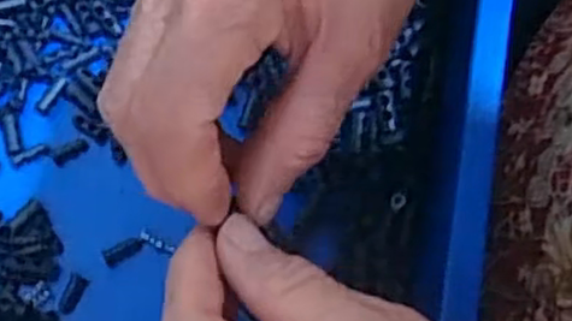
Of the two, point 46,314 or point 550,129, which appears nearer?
point 46,314

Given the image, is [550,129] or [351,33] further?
[550,129]

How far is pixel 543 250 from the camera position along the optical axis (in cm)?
37.4

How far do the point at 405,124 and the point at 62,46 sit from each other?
0.161 meters

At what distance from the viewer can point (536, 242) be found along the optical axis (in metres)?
0.379

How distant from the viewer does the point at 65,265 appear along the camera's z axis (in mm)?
357

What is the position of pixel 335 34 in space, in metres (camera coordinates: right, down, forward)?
(0.014, -0.035, 0.236)

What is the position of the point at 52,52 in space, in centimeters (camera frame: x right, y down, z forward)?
(-10.8, -5.0, 38.4)

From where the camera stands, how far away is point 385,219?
358mm

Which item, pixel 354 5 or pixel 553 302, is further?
pixel 553 302

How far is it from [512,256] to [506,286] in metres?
0.014

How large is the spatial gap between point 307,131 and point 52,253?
0.160 metres

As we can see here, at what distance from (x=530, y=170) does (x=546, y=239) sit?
0.108 ft

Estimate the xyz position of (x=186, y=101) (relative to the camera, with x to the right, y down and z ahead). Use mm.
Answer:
(-25, -15, 213)

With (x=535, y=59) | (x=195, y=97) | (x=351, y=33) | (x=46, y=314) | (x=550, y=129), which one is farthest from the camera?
(x=535, y=59)

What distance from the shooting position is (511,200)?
1.309 feet

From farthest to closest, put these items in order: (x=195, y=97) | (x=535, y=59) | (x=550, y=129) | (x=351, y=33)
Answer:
(x=535, y=59), (x=550, y=129), (x=351, y=33), (x=195, y=97)

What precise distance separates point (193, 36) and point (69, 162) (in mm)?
176

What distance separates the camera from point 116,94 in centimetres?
22.9

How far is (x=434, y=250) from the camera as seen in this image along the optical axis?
0.357 meters

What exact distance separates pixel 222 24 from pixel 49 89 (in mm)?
188

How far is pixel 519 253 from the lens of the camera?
388 mm

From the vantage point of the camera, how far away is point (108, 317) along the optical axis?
1.149 ft
